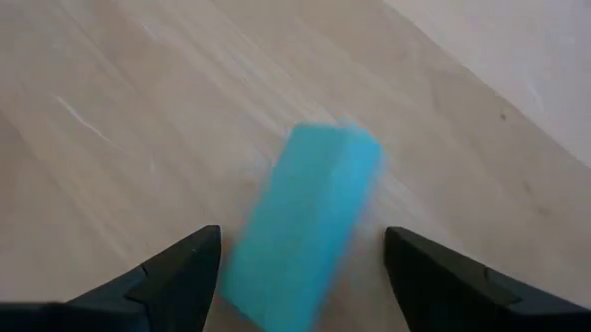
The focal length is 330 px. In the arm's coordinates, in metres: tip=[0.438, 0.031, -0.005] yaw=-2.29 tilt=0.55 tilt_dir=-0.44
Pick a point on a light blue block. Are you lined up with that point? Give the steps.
Light blue block: at (303, 240)
Going straight down, the gripper lands at: (303, 236)
Offset right in the image ≈ 0.001 m
Offset up in the image ≈ -0.002 m
Image right, in the arm's axes = (cos(yaw), sin(yaw)) = (cos(-2.29), sin(-2.29)) = (-0.659, -0.752)
Image up, in the arm's axes = (-sin(yaw), cos(yaw)) = (0.752, -0.659)
Move = offset right · image right + offset up · image up = 0.001 · (-0.659, -0.752) + (-0.002) · (0.752, -0.659) = (-0.002, 0.001) m
Goal = tip + move = (0.438, 0.031) + (-0.002, 0.001) = (0.436, 0.032) m
Distance to move = √((-0.002)² + 0.001²) = 0.002 m
Lined up (within 0.02 m)? 0.002 < 0.02, so yes
